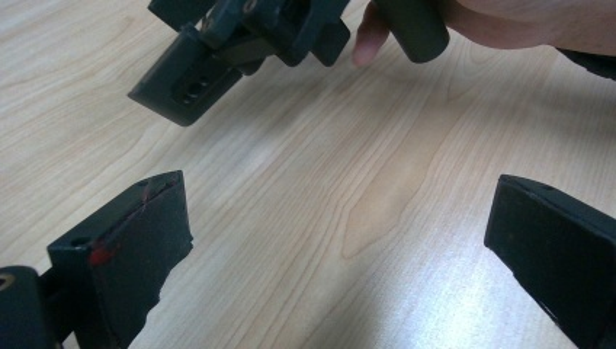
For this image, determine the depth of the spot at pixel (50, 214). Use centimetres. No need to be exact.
15
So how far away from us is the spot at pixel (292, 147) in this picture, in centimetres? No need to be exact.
18
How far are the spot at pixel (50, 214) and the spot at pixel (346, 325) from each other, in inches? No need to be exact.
6
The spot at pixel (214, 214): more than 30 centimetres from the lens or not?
no
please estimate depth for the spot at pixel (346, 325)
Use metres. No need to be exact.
0.13
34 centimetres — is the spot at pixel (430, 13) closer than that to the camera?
yes
